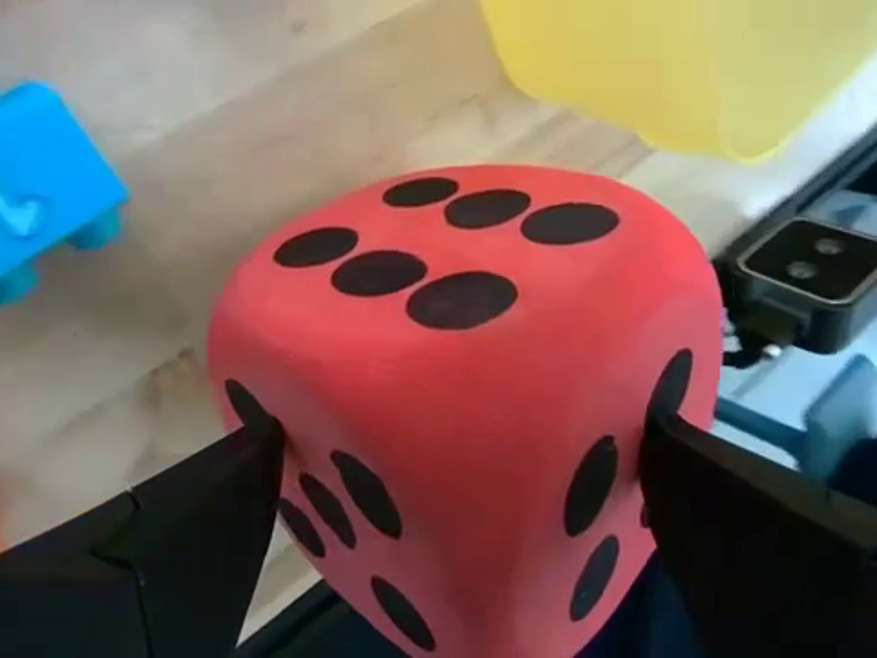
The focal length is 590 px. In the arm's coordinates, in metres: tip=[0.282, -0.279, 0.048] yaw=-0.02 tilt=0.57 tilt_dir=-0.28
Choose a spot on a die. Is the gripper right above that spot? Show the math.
Die: pixel (474, 366)
Where the gripper would land: (458, 438)
Error right in the picture: about -0.011 m, ignoring height (the point only appears right of the landing spot because of the viewpoint)
Error up in the picture: about 0.027 m
Picture right, in the arm's axes = (cos(yaw), sin(yaw)) = (cos(-0.02), sin(-0.02)) = (1.000, -0.020)
Picture up, in the arm's axes = (-sin(yaw), cos(yaw)) = (0.020, 1.000)
Move = error right * picture right + error up * picture up = -0.011 * (1.000, -0.020) + 0.027 * (0.020, 1.000) = (-0.010, 0.027) m
New position = tip + move = (0.282, -0.279) + (-0.010, 0.027) = (0.272, -0.252) m
Length of the move = sqrt((-0.010)^2 + 0.027^2) = 0.029 m
Lined up (within 0.02 m)? 0.029 >= 0.02, so no
